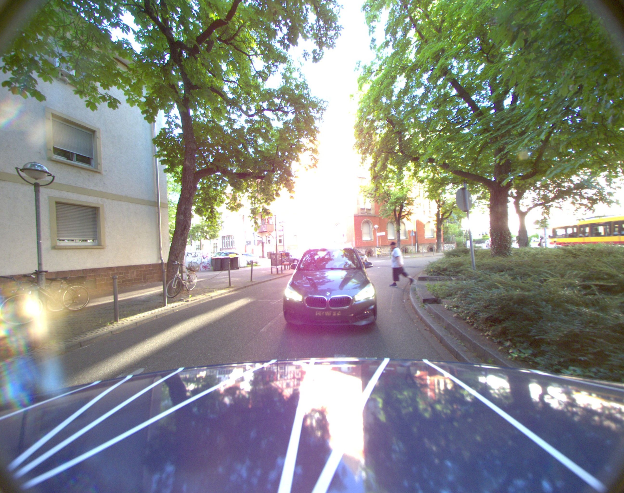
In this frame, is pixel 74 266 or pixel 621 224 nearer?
pixel 74 266

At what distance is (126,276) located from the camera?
9428 millimetres

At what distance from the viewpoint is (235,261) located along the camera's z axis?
17.8m

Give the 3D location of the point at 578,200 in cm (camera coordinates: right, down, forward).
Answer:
(1783, -323, 1474)

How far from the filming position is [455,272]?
8243 millimetres

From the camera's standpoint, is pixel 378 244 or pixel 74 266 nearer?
pixel 74 266

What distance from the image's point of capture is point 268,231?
132 ft

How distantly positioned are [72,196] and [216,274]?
8430mm

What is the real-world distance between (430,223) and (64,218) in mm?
35537

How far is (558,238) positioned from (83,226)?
4694 cm

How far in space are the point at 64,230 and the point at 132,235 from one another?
2119mm

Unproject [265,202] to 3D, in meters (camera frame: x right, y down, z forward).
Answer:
(-2.70, -2.64, 12.54)

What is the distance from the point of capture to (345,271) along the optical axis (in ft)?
17.6

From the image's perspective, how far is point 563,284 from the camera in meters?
3.29

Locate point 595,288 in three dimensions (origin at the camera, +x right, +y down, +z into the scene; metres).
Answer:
(3.79, 0.52, 2.94)

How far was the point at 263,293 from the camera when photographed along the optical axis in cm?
841

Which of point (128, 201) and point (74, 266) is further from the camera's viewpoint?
point (128, 201)

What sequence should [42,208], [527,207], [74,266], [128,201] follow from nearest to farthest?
[42,208] < [74,266] < [128,201] < [527,207]

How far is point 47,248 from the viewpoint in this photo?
730cm

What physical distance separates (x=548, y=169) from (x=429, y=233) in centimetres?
2521

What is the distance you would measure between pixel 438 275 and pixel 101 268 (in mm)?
13181

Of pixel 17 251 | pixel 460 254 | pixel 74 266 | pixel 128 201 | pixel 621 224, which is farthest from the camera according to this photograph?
pixel 621 224

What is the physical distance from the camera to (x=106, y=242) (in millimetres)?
8900
